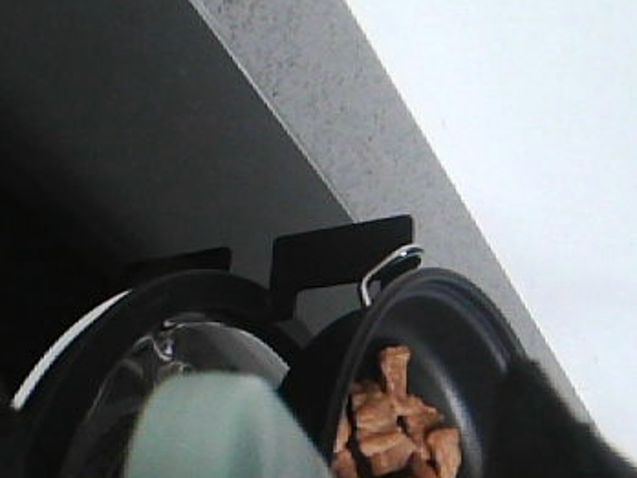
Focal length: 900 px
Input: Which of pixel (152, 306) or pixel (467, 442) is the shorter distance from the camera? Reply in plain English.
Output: From the camera's viewpoint, the closer of pixel (152, 306) and pixel (467, 442) is pixel (152, 306).
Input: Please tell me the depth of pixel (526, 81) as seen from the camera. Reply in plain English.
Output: Looking through the camera, pixel (526, 81) is about 437 mm away.
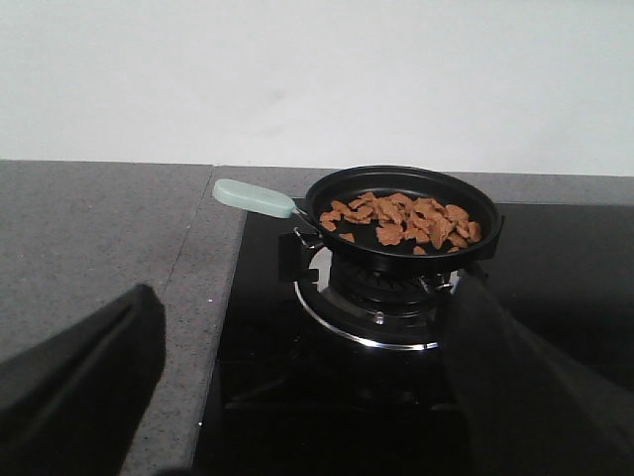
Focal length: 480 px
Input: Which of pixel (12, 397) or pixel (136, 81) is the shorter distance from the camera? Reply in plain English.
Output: From the camera's viewpoint, the closer of pixel (12, 397) and pixel (136, 81) is pixel (12, 397).
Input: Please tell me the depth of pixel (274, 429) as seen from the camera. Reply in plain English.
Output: Looking through the camera, pixel (274, 429) is about 324 mm away.
